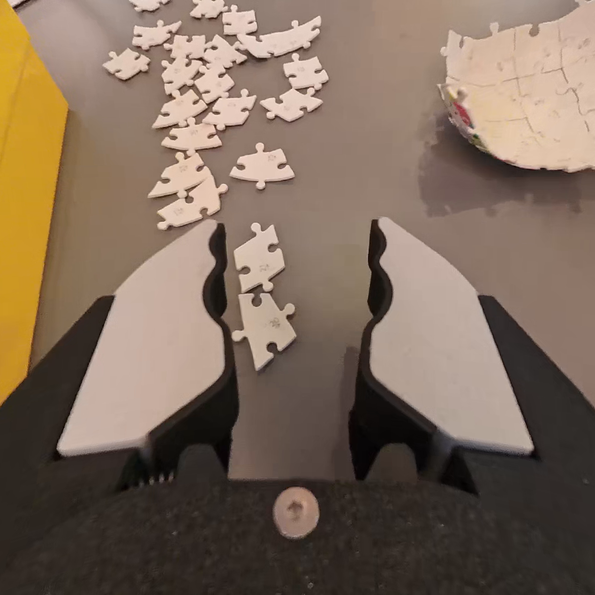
Can you tell if the spot at (x=81, y=219) is closer to the camera than the grey table at pixel (x=534, y=287)? Return a boolean. Answer: false
how far past the spot at (x=94, y=384) is the spot at (x=71, y=166), depth-wise
Answer in centimeters. No need to be exact. Spell it out. Answer: seventeen centimetres
Please report the distance between the lens and the spot at (x=273, y=244). Answer in centimeters. No need to be exact. Spell it out. Answer: twenty-one centimetres
What's the depth of the spot at (x=85, y=331) in this frame in centimeters? No need to be exact. Spell it out. Answer: eight centimetres
Out of the spot at (x=174, y=348) and the spot at (x=276, y=207), which one is the farther away? Answer: the spot at (x=276, y=207)
distance from the grey table at pixel (x=534, y=287) to the spot at (x=81, y=219) in centimeters? No need to be exact. Spell it out. Answer: twenty-six centimetres
